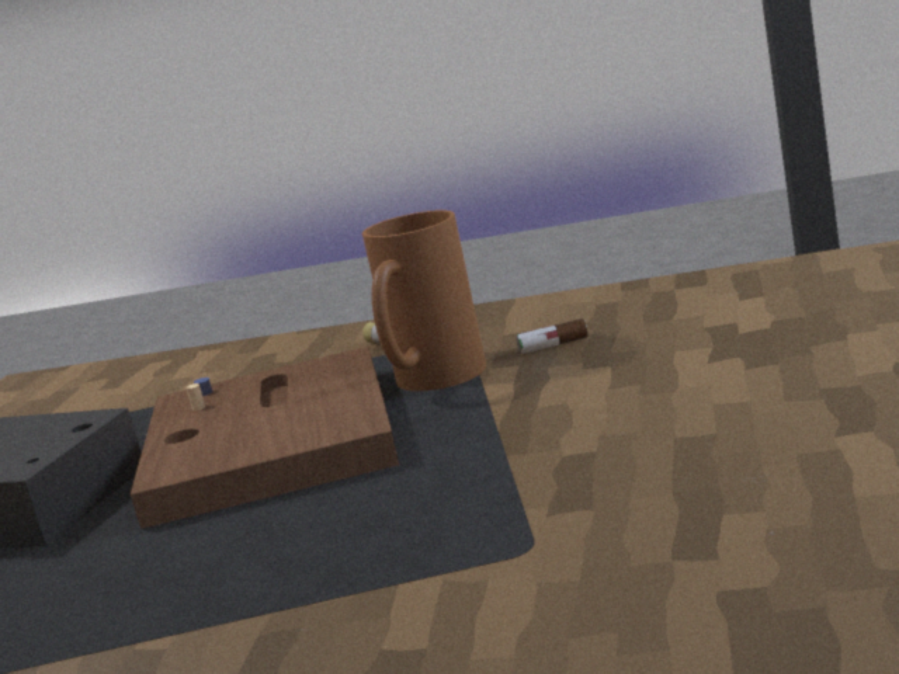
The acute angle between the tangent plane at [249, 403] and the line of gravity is 90 deg.
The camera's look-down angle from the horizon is 17 deg.
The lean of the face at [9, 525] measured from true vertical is 0 deg.
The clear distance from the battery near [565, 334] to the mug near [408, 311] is 26 millimeters.
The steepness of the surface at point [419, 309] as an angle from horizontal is 90 deg.
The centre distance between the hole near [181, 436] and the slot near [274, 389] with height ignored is 79 millimeters.
